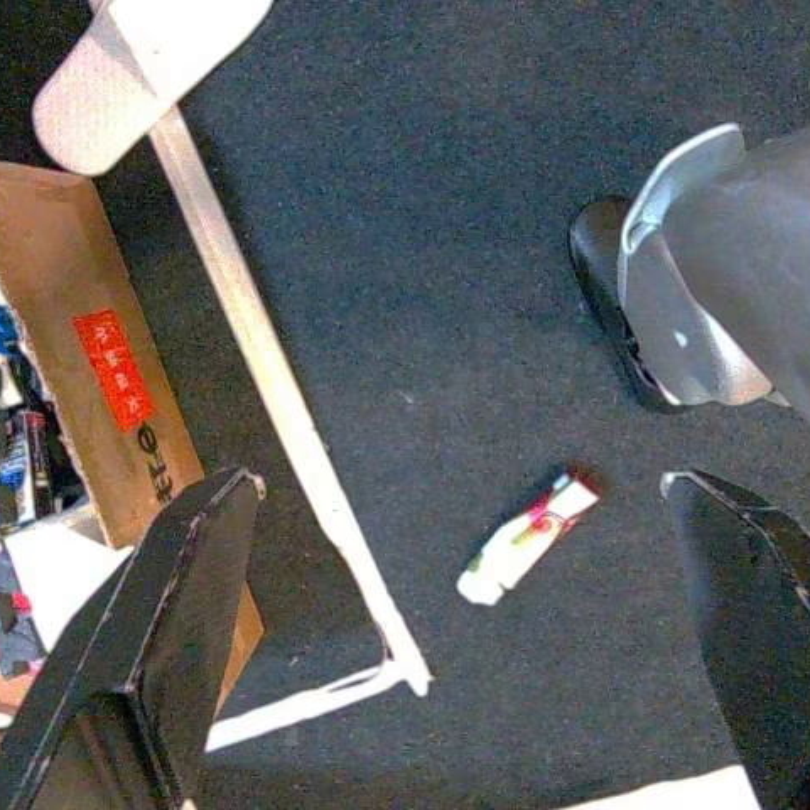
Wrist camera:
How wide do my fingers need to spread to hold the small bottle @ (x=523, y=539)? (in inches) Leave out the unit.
1.6
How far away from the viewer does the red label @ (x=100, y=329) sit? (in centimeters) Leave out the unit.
52.9
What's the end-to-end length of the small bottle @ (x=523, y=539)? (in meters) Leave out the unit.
0.156
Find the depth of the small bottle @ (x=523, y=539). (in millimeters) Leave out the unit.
619
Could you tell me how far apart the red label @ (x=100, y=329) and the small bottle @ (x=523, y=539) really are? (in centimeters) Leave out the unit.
39.2
